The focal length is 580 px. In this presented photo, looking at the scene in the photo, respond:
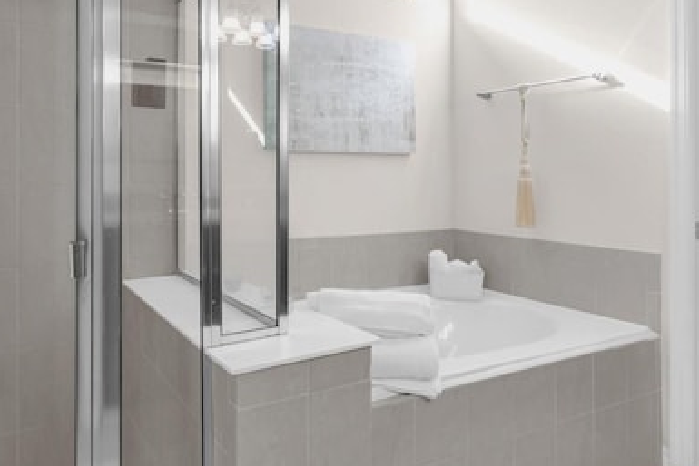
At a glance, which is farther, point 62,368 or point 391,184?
point 391,184

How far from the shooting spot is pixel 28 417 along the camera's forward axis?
1.35 metres

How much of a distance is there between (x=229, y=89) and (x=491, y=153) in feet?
6.45

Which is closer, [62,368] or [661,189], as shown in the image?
[62,368]

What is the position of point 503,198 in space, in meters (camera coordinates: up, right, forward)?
(0.19, 0.76, 3.05)

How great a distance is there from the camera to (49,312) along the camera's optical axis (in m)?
1.33

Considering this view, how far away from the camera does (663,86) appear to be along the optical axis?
2.38 m

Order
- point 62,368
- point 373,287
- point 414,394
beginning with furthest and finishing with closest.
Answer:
1. point 373,287
2. point 414,394
3. point 62,368

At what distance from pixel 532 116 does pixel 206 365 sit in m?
2.12

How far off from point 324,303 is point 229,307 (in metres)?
0.67

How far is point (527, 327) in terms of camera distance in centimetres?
275

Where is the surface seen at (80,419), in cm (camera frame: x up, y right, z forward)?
(-45, -65, 137)

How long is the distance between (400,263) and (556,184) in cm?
85

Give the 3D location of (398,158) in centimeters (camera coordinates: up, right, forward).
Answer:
(40, 25, 308)

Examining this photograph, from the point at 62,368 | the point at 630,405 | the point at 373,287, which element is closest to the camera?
the point at 62,368

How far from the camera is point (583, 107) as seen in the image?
2.67 meters

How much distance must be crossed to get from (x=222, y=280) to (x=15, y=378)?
0.55 m

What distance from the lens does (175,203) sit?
1.41 meters

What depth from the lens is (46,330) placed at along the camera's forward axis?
134cm

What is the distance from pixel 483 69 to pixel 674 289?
136 centimetres

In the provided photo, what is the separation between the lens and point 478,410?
6.18 ft

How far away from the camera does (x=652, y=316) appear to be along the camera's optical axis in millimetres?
2472
